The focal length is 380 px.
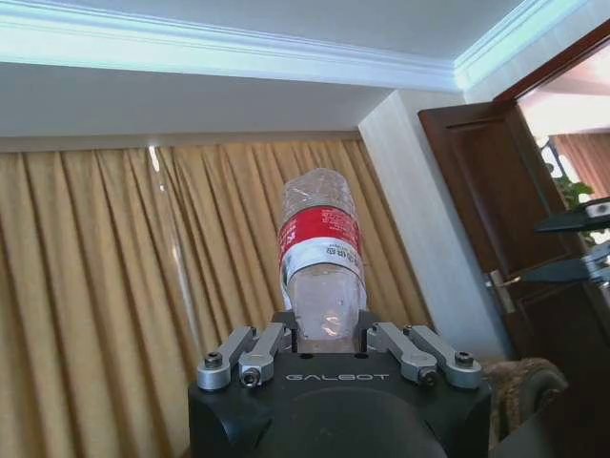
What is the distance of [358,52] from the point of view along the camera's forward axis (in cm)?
229.3

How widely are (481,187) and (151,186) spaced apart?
6.489ft

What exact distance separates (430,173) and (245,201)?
121.9 centimetres

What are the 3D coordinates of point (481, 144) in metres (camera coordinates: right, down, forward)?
(1.099, -0.561, 2.343)

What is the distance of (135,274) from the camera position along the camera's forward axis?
2.051 meters

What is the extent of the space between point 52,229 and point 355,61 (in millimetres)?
1945

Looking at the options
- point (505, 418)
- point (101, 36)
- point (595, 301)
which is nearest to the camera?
point (505, 418)

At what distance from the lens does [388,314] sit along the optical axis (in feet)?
9.098

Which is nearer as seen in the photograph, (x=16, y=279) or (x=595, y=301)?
(x=16, y=279)

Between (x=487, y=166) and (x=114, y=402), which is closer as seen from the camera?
(x=114, y=402)

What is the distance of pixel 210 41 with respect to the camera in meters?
1.775

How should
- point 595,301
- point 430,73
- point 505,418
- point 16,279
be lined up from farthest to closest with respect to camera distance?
point 430,73 → point 595,301 → point 16,279 → point 505,418

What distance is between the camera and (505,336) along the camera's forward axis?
6.687 ft

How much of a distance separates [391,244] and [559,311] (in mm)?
1227

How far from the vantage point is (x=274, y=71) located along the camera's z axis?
193.5cm

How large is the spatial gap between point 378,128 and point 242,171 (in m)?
0.991

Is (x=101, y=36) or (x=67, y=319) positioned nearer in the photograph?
(x=101, y=36)

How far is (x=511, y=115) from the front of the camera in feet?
8.311

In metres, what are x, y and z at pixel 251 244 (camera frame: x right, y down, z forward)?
(-0.367, 0.071, 2.483)

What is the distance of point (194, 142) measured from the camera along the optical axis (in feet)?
8.044

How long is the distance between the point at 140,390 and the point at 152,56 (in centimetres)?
159.5

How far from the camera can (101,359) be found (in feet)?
6.055

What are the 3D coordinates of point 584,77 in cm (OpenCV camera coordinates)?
(171.8, -96.5, 229.9)
